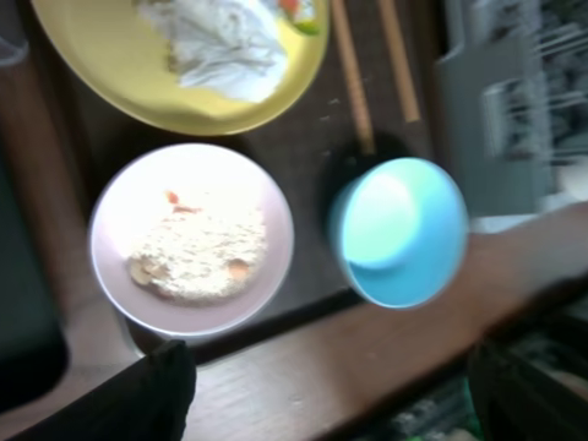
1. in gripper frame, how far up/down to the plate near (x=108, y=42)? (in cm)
6.4 up
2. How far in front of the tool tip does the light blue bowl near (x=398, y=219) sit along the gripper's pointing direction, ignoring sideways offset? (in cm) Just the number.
25.6
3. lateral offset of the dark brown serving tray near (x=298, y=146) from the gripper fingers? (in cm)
2.5 left
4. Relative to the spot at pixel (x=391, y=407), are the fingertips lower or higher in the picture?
higher
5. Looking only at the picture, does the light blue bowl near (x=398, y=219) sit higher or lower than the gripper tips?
higher
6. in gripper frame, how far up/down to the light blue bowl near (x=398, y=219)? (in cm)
8.7 down
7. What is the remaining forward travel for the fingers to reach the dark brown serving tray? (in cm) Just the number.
24.0
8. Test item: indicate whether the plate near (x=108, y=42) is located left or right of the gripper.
left
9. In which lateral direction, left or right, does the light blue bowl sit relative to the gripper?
right
